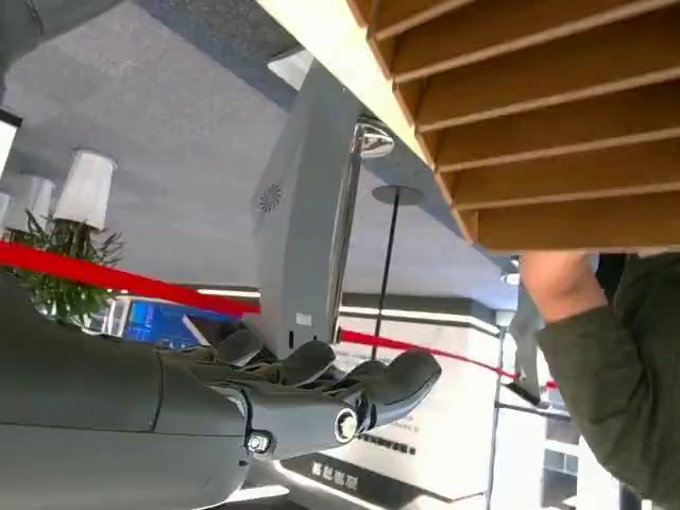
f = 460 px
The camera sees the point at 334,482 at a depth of 5.30 metres.
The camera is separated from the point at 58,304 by 2.43 metres.
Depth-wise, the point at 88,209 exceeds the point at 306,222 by 1.21 metres.
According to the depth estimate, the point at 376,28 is 0.19 metres from the camera.
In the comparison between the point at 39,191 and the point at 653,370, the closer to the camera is the point at 653,370.
